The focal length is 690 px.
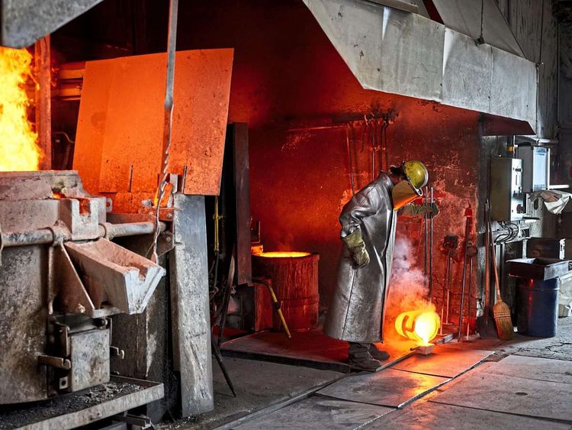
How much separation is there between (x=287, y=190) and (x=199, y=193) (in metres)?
4.23

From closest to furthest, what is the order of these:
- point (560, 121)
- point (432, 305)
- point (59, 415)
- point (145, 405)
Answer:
point (59, 415), point (145, 405), point (432, 305), point (560, 121)

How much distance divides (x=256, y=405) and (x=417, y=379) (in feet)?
5.43

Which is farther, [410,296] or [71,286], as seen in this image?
[410,296]

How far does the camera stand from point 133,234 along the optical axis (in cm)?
423

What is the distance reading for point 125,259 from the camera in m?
3.66

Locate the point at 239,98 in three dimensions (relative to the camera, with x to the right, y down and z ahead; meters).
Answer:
(-0.63, -1.55, 9.21)

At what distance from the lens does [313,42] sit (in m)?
8.57

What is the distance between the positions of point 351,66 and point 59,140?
3.00 meters

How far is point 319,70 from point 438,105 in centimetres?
158

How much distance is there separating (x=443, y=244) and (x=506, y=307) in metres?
1.04

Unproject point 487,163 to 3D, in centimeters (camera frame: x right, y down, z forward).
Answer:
(239, -61, 815)

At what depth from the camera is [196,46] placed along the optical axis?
902cm

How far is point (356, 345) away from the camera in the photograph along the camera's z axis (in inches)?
261

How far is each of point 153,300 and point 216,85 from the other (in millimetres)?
1562

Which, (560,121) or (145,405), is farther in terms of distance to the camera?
(560,121)

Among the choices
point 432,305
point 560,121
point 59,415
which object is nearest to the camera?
point 59,415

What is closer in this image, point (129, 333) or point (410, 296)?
point (129, 333)

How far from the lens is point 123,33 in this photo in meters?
7.72

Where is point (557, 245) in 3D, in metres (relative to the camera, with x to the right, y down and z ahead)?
(3.48, 0.39, 8.81)

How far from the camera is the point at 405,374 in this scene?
641 cm

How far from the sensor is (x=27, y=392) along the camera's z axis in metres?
3.51

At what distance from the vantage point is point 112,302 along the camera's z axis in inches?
138
